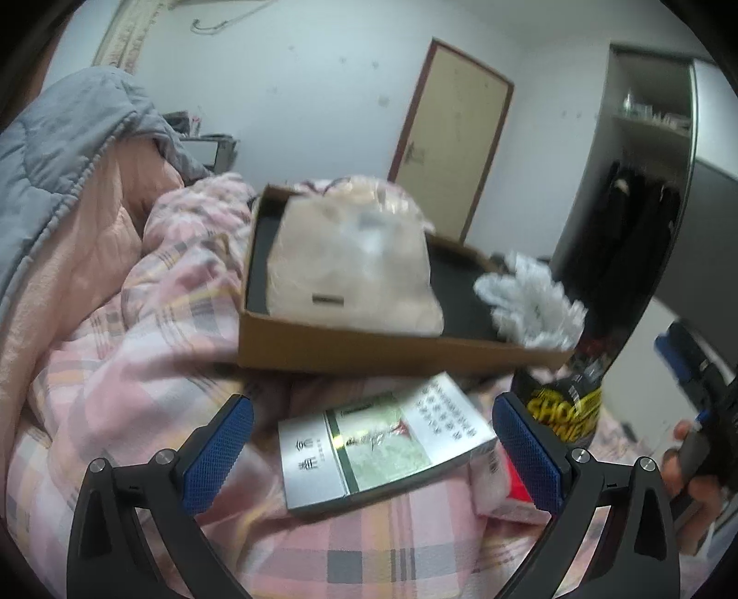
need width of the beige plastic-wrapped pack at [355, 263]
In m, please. roughly 0.078 m
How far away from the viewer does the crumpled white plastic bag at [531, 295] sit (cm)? The depth is 24.9 cm.
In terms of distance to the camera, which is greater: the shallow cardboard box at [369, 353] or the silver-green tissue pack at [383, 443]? That would be the shallow cardboard box.
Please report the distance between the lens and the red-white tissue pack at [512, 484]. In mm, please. That's 92 mm.
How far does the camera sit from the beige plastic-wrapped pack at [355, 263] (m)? Close to 0.128 m.
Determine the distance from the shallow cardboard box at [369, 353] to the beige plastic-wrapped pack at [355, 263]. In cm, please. approx 4.7 cm
